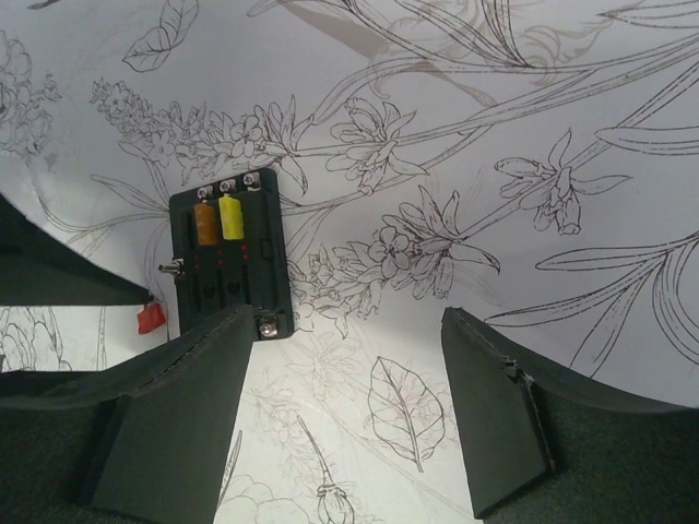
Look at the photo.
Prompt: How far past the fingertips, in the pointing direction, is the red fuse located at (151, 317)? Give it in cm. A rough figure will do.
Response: 5cm.

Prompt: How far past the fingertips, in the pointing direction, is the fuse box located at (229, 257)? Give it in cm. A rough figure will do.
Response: 5cm.

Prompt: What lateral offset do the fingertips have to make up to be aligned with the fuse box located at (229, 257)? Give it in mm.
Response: Left 53mm.

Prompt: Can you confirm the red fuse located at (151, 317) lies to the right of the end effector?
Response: Nope.

